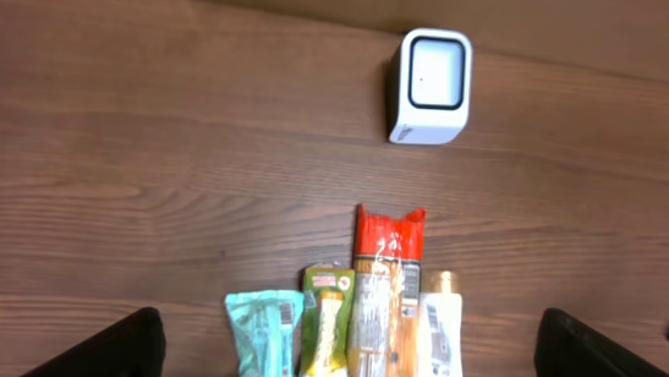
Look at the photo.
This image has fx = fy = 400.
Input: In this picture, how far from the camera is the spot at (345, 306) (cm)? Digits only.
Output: 42.5
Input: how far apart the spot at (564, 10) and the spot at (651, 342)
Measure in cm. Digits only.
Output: 46.1
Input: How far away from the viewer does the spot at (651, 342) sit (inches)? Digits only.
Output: 20.7
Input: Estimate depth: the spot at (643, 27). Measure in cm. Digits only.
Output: 51.7
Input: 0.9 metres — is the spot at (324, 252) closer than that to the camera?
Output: yes
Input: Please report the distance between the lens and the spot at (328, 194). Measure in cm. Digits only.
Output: 49.2
